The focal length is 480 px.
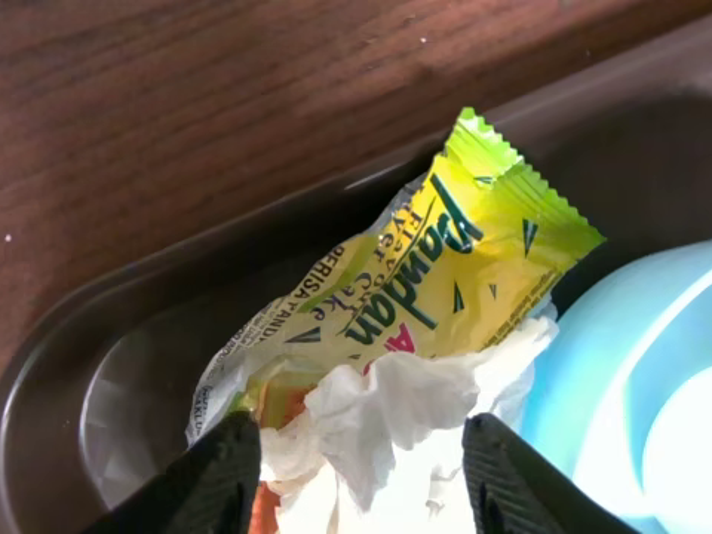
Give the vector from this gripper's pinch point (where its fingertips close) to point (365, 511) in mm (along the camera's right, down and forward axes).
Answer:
(2, 14, 0)

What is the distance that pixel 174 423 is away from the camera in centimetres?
12.6

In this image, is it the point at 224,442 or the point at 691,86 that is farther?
the point at 691,86

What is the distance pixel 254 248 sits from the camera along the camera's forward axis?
0.122 meters

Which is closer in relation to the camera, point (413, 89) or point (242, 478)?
point (242, 478)

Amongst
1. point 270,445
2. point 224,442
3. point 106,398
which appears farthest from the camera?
point 106,398

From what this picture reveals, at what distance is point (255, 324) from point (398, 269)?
0.035 metres

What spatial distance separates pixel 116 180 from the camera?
0.120 metres

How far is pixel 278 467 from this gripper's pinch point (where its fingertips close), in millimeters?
18

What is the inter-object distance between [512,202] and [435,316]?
0.032 metres

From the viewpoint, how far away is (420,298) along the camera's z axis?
0.364 ft

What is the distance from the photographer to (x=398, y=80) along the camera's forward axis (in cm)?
12.5

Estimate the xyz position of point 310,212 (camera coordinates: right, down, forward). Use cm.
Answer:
(-1.1, -1.4, 12.3)

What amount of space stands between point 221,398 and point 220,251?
0.037 meters

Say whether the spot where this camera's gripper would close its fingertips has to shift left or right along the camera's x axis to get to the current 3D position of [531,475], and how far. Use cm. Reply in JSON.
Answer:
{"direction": "right", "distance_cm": 2.4}

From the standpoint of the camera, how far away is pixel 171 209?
122mm

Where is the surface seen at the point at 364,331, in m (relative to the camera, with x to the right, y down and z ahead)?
(0.002, 0.014, 0.108)

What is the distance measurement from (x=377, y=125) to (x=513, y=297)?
56 millimetres

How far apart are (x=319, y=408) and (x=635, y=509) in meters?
0.111

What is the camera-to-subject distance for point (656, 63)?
0.129 metres

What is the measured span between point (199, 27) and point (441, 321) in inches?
3.63

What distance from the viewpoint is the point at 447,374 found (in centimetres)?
9.5

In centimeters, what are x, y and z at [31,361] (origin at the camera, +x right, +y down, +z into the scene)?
(-7.8, 2.3, 11.5)

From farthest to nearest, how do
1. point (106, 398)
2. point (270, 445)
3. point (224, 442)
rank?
point (106, 398) > point (270, 445) > point (224, 442)

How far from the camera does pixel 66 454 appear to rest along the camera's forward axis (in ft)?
0.397

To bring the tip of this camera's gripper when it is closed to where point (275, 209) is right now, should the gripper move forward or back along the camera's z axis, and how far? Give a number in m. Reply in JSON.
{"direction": "forward", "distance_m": 0.027}

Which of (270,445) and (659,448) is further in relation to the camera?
(659,448)
